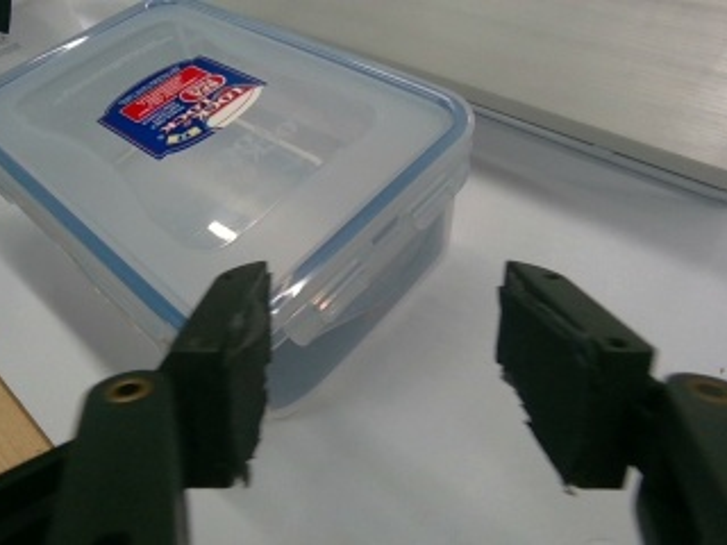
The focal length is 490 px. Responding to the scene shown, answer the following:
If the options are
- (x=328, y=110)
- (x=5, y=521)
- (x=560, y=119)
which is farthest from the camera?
(x=560, y=119)

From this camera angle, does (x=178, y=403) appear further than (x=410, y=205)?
No

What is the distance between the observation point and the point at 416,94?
0.577 ft

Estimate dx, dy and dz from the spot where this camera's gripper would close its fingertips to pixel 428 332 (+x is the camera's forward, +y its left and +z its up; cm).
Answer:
(8.3, -2.1, -1.5)

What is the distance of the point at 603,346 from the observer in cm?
7.1

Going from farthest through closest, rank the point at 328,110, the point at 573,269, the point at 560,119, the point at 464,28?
the point at 464,28 → the point at 560,119 → the point at 573,269 → the point at 328,110

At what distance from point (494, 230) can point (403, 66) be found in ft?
0.396

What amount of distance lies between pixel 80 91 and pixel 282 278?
135 millimetres

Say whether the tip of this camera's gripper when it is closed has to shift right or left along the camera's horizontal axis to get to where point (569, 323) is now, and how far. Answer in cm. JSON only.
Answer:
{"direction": "right", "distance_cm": 2.8}

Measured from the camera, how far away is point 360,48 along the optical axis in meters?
0.296

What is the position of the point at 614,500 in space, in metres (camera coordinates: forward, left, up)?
(0.153, -0.077, -0.070)

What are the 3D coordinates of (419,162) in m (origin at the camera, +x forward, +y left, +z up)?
(0.157, -0.017, 0.035)

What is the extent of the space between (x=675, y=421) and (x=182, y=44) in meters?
0.221

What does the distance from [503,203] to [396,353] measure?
0.091 metres

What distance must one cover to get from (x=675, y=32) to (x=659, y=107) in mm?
69

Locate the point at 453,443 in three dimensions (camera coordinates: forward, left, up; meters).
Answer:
(0.169, -0.030, -0.058)

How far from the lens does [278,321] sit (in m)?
0.118

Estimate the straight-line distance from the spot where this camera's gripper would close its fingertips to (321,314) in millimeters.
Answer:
35

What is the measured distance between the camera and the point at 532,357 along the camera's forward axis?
0.089 metres

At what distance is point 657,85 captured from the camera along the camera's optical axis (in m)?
0.247

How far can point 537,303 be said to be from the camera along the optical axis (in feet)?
0.292

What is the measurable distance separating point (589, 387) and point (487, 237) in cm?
15.3

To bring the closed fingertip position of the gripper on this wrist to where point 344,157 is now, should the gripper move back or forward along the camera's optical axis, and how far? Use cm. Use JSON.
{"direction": "forward", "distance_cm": 4.7}

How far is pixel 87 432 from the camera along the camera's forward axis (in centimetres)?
5.8

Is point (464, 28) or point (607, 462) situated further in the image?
point (464, 28)

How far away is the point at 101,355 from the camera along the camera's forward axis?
20.3 centimetres
